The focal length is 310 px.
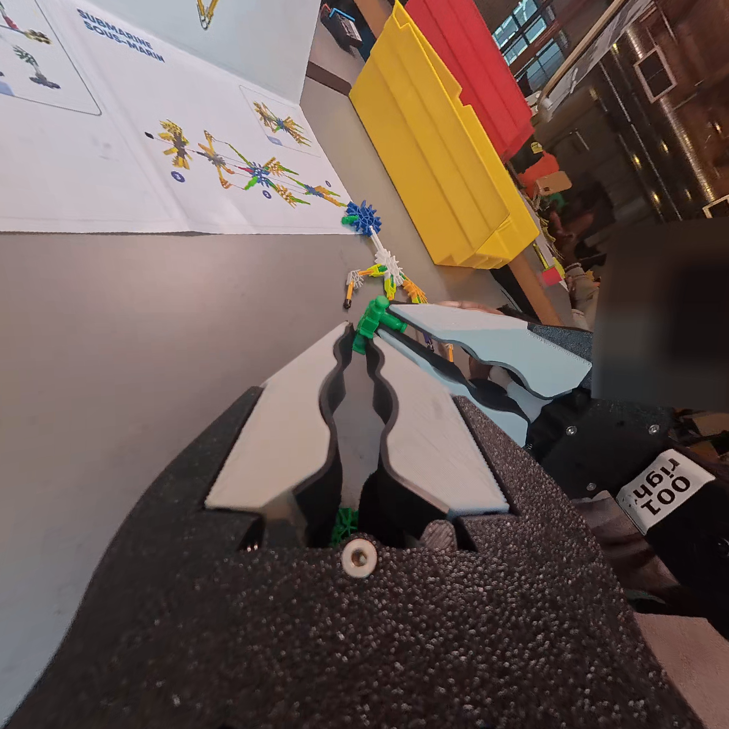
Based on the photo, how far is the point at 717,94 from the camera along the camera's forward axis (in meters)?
4.05

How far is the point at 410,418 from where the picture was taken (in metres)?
0.09

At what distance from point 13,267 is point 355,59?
635 millimetres

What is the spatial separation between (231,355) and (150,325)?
0.116 ft

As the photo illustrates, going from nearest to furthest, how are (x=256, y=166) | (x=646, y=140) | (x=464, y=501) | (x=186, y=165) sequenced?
(x=464, y=501)
(x=186, y=165)
(x=256, y=166)
(x=646, y=140)

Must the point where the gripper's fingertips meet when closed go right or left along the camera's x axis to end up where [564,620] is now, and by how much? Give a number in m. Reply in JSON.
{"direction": "right", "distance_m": 0.030}

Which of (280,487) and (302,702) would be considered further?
(280,487)

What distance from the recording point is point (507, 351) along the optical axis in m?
0.14

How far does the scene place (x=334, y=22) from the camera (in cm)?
46.0

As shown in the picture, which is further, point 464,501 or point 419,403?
point 419,403

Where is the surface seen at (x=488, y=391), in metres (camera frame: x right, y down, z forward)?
(0.069, 0.015, 0.170)

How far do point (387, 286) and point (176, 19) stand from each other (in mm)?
227

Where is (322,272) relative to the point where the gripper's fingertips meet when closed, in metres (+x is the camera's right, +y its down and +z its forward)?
(-0.032, -0.055, 0.078)

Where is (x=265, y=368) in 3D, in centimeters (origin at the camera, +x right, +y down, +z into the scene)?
(-5.3, 0.2, 16.4)

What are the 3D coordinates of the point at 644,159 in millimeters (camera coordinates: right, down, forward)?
(4186, -3063, 4565)

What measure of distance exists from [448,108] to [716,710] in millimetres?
534

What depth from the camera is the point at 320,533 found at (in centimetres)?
14.7

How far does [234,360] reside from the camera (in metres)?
0.15

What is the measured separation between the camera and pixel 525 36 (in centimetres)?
392.1

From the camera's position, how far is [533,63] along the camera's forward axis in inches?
160.13

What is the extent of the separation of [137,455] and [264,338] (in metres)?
0.08

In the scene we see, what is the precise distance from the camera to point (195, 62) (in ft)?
0.72

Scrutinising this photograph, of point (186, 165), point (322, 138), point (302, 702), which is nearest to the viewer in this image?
point (302, 702)

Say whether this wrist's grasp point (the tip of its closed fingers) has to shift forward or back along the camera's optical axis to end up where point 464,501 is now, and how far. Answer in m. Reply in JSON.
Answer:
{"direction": "back", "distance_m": 0.087}

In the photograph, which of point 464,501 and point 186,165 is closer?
point 464,501

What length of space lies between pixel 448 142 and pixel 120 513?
425 millimetres

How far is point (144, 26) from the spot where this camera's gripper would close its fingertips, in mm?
247
